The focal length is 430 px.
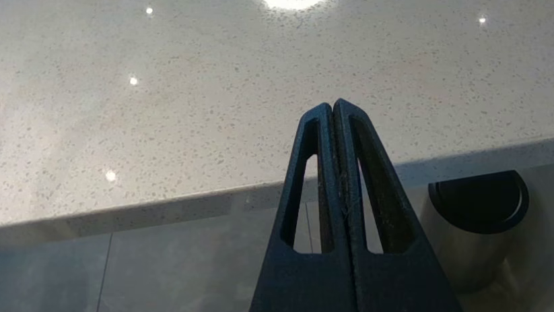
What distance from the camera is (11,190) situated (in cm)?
38.8

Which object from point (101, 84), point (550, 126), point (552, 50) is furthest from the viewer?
point (101, 84)

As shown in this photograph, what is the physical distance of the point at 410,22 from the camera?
17.47 inches

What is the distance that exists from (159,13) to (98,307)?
924 millimetres

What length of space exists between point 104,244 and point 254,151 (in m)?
1.066

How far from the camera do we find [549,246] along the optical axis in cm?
87.8

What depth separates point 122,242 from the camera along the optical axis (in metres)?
1.282

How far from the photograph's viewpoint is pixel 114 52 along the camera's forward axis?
1.607 ft

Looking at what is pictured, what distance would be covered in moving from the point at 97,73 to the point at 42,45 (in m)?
0.107

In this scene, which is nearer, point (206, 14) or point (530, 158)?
point (530, 158)

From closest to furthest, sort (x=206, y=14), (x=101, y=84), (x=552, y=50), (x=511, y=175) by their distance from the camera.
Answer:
(x=552, y=50)
(x=101, y=84)
(x=206, y=14)
(x=511, y=175)

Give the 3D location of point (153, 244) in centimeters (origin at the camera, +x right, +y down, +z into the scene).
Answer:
(-34.9, 25.3, 126.1)

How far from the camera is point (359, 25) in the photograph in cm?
45.5

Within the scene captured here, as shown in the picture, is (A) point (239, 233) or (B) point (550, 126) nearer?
(B) point (550, 126)

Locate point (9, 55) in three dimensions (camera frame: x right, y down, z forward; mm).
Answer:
(-313, -118, 517)

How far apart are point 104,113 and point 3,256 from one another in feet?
3.768

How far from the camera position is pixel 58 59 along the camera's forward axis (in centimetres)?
49.7

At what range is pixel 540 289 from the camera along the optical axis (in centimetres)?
94.2

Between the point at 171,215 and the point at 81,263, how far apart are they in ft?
3.419

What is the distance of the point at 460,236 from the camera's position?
33.95 inches

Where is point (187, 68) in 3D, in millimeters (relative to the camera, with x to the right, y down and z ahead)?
(-92, -90, 453)

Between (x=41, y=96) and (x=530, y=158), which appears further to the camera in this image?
(x=41, y=96)

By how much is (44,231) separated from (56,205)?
2.3 cm
